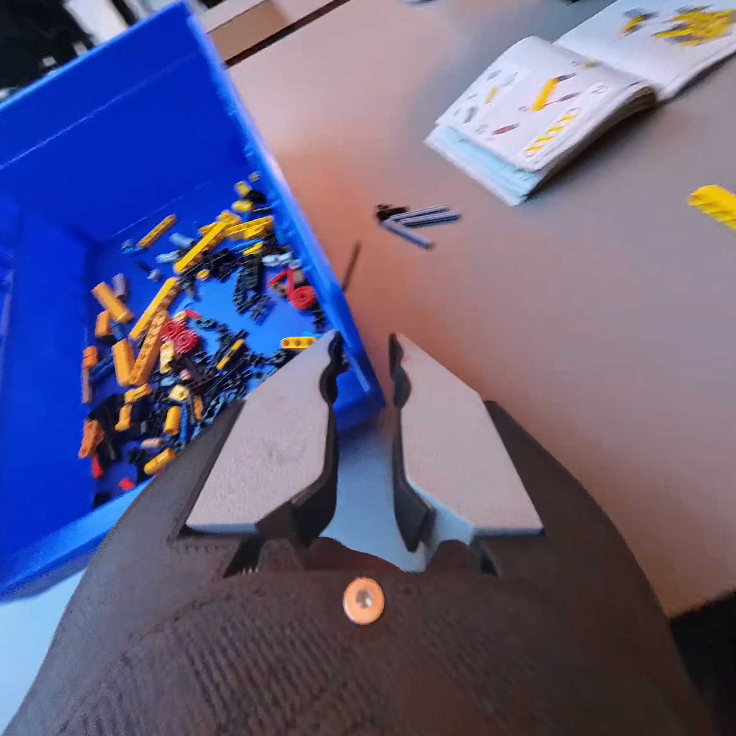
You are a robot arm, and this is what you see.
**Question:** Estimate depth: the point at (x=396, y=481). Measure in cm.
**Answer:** 7.6

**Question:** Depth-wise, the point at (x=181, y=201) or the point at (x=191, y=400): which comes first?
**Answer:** point at (x=191, y=400)

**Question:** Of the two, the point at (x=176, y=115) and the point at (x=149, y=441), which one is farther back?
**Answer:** point at (x=176, y=115)

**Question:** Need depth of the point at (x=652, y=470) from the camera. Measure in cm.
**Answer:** 15.2

